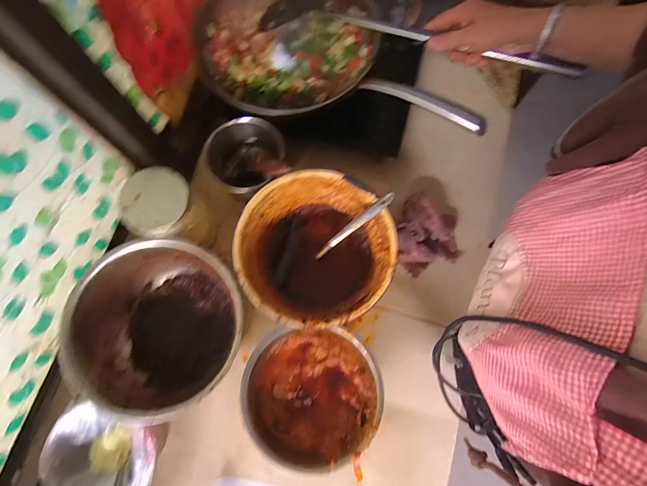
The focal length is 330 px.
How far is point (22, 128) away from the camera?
15.73 inches

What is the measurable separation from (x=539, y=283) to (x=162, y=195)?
49.6 centimetres

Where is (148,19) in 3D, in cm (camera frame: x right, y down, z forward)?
(-27.9, -35.6, 53.1)

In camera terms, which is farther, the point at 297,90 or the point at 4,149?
the point at 297,90

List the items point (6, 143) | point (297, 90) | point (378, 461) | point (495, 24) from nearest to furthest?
1. point (6, 143)
2. point (495, 24)
3. point (378, 461)
4. point (297, 90)

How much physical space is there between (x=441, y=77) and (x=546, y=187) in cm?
46.8

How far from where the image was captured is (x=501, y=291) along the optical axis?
1.113ft

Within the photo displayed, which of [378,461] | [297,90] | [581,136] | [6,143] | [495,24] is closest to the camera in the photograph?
[581,136]

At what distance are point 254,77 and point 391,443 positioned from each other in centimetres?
68.3

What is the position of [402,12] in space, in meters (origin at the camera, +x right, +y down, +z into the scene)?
(0.169, -0.492, 0.713)

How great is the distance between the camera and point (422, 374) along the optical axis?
1.896 feet

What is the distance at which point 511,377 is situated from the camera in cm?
27.9

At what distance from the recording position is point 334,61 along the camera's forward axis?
0.661 meters

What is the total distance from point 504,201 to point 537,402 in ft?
1.704

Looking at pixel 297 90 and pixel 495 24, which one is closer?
pixel 495 24

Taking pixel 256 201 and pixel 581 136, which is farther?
pixel 256 201

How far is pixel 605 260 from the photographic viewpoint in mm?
259

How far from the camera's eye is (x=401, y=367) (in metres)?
0.583

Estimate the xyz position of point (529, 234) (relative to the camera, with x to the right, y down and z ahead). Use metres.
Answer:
(0.206, -0.008, 0.332)

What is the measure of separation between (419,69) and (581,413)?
669mm

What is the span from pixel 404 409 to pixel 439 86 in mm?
654

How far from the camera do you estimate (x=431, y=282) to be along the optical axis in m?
0.606

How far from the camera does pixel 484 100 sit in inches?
29.25
